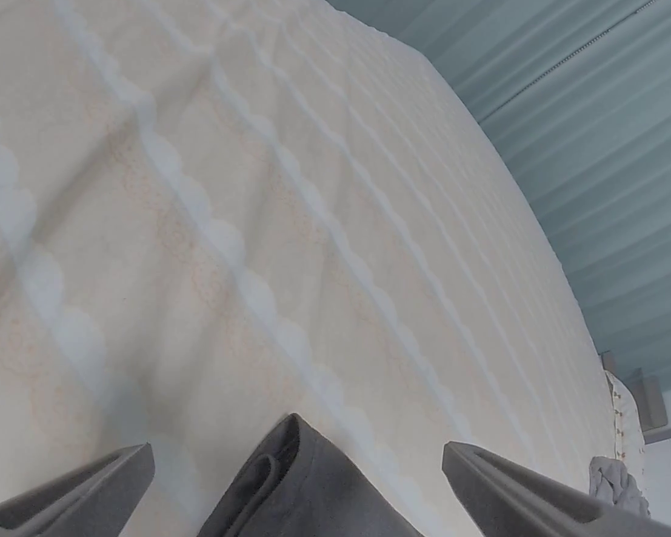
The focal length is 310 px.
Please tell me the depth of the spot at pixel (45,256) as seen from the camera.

approx. 8.2 centimetres

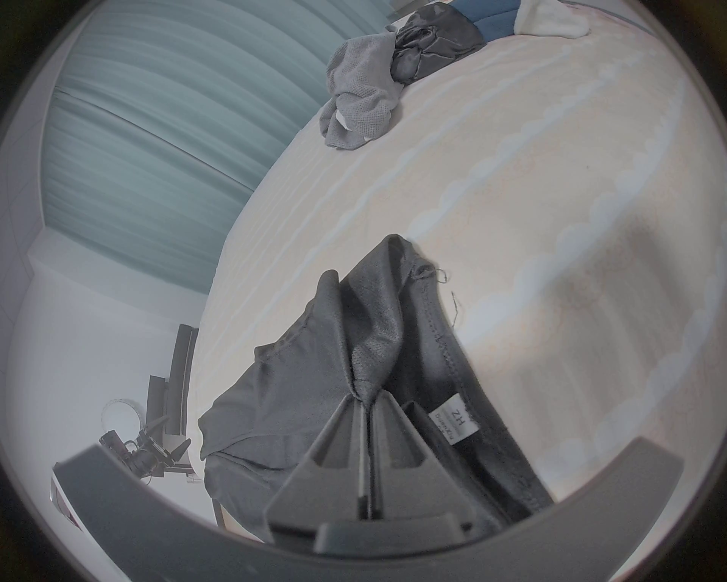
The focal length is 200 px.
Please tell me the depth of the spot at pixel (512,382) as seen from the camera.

approx. 6.8 centimetres

